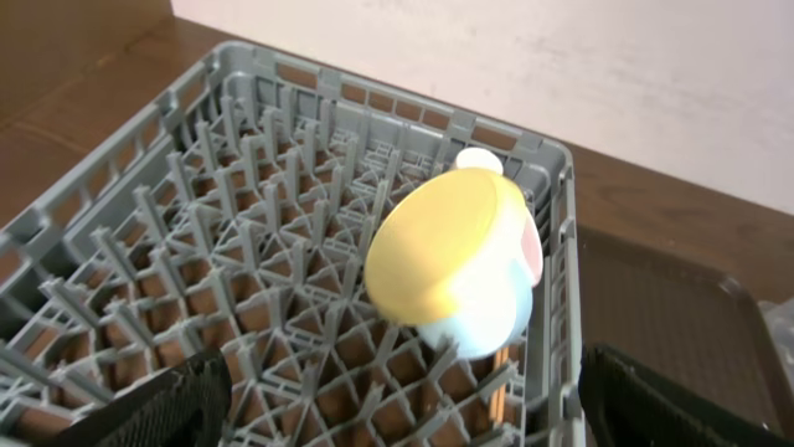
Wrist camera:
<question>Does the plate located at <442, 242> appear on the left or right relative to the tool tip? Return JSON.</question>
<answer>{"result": "right"}</answer>
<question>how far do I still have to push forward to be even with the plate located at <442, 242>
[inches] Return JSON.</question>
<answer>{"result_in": 9.9}</answer>
